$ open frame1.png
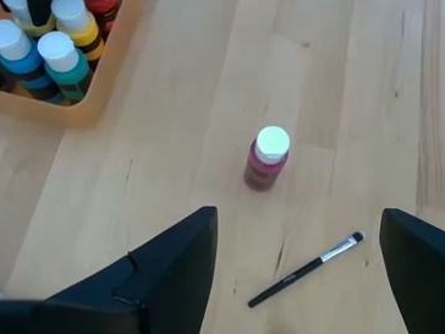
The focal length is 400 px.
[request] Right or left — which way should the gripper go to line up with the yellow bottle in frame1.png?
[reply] left
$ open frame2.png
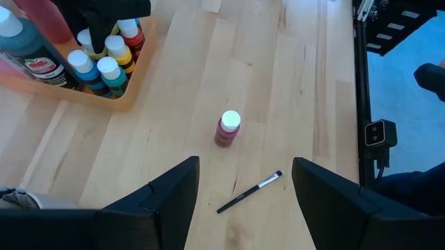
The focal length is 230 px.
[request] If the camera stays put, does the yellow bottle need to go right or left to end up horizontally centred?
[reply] right
